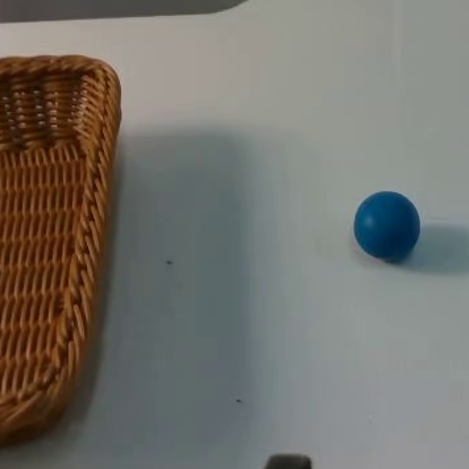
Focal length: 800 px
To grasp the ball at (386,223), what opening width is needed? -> Probably around 4.2 cm.
